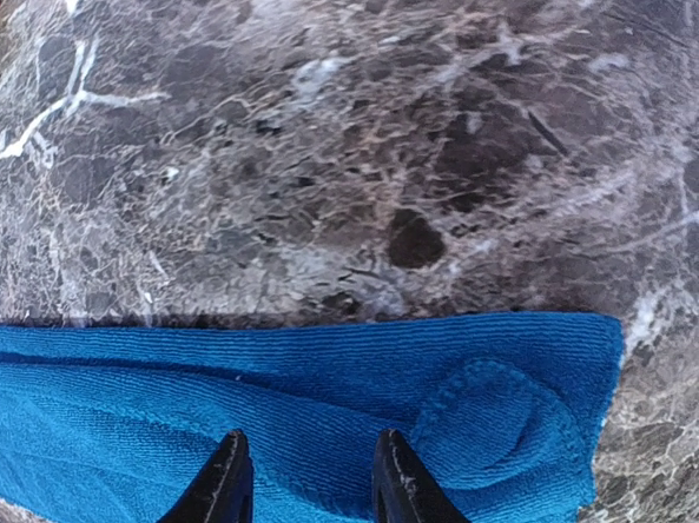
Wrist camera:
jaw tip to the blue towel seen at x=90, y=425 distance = 10 cm
